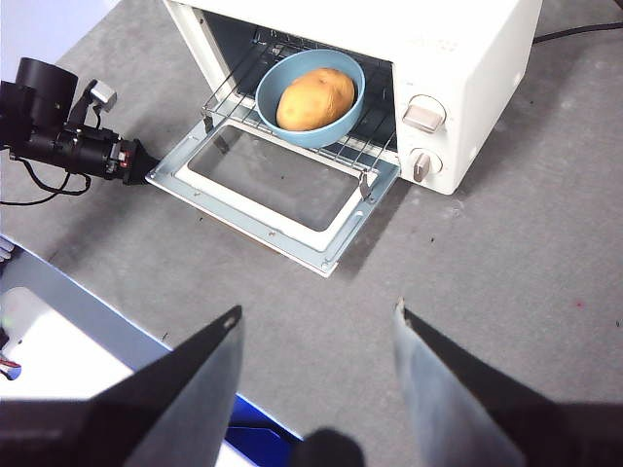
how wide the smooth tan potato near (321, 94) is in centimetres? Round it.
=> 6
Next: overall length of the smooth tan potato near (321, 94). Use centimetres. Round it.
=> 9
